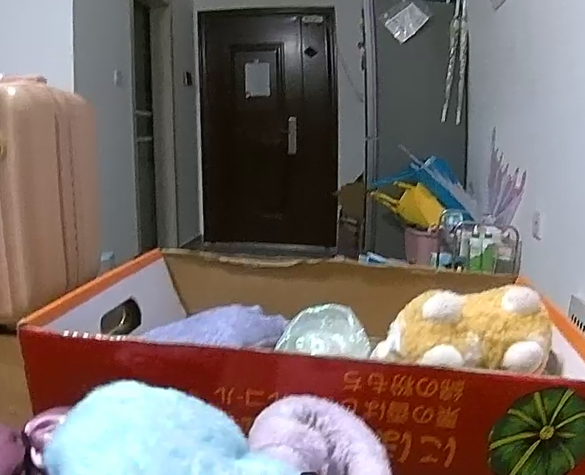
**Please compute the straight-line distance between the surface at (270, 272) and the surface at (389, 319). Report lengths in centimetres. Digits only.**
11.2

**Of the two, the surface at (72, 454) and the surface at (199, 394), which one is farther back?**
surface at (199, 394)

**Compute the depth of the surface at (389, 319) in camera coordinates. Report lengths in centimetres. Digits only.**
47.5

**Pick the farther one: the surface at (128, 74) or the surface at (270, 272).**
surface at (128, 74)

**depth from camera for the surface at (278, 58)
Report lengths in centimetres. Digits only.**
464.8

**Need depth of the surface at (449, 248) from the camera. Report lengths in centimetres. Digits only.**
206.6

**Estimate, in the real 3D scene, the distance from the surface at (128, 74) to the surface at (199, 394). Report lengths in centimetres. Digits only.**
340.5

